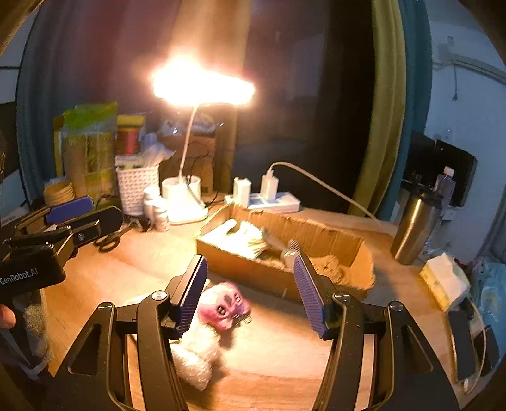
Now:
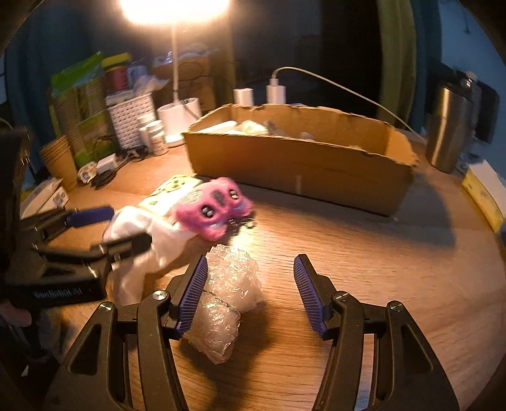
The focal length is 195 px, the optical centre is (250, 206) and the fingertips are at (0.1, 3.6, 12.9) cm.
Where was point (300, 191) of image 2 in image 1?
[284, 296]
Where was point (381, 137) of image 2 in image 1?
[351, 248]
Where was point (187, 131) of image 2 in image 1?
[199, 237]
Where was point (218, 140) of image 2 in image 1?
[225, 254]
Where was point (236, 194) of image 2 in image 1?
[239, 297]
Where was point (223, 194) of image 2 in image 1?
[231, 297]
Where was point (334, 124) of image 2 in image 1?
[317, 235]
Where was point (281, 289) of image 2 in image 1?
[270, 365]
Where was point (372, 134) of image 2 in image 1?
[346, 245]
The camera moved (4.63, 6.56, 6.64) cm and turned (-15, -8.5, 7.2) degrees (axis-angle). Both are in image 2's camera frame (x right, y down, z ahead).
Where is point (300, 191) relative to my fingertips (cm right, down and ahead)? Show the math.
Same point in image 1: (284, 296)
Lens distortion: too large to triangulate
Depth by eye ≈ 20.2 cm
Right of the camera ≈ 5.4 cm
Down from the camera ≈ -1.6 cm
Offset = (right, down, depth) - fingertips = (5.4, -1.6, 20.2) - (0.1, 3.6, 12.9) = (5.3, -5.2, 7.3) cm
Between the fingers? no
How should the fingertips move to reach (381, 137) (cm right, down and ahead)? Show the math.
Same point in image 1: (351, 248)
Lens distortion: too large to triangulate
Depth by eye ≈ 21.5 cm
Right of the camera ≈ 18.4 cm
Down from the camera ≈ -9.8 cm
Offset = (right, down, depth) - fingertips = (18.4, -9.8, 21.5) - (0.1, 3.6, 12.9) = (18.3, -13.4, 8.6) cm
Between the fingers? no
